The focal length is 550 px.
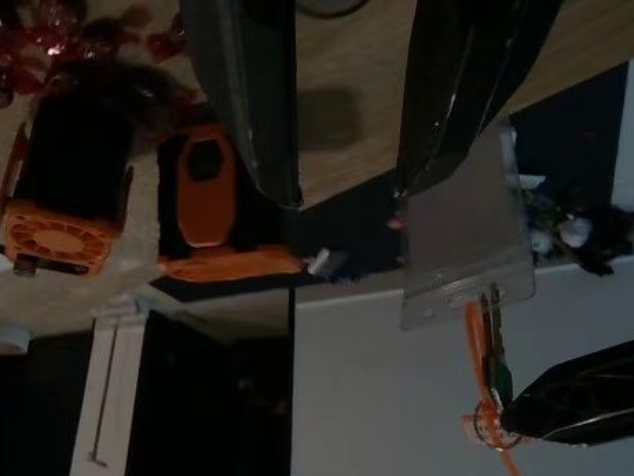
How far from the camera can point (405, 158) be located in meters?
0.100

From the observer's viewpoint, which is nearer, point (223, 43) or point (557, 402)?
point (223, 43)

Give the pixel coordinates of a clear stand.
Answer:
(464, 244)

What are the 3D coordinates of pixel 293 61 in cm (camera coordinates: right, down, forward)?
(-0.3, -2.3, 7.1)

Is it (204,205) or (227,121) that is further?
(204,205)

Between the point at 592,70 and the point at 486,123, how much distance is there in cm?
26.9

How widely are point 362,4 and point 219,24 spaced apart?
0.728 ft

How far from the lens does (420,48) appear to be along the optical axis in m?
0.087

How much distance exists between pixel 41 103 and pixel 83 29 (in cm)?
5.7

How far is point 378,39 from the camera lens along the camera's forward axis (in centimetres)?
28.9

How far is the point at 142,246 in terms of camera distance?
515 mm

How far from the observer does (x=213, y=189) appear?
0.307 metres

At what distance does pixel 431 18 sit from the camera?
0.079 metres

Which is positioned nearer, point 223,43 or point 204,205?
point 223,43

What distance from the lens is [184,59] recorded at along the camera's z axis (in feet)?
0.985

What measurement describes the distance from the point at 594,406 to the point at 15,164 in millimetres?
307

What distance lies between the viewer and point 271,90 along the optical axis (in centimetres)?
7.0

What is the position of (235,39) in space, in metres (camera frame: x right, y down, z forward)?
(-0.009, -0.022, 0.062)
